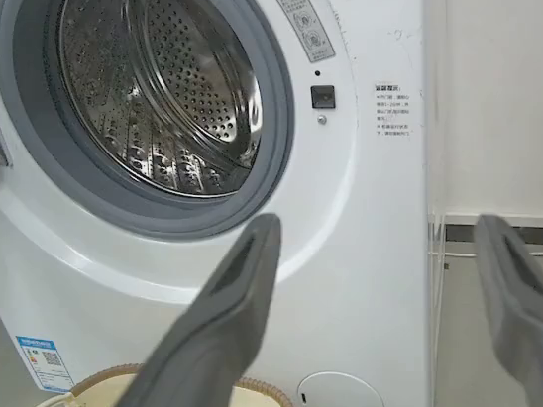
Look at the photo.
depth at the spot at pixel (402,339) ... 20.7 in
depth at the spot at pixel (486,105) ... 34.5 in
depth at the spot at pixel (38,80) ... 23.8 in
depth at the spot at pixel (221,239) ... 22.4 in
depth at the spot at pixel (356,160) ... 17.7 in
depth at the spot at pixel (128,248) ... 24.9 in
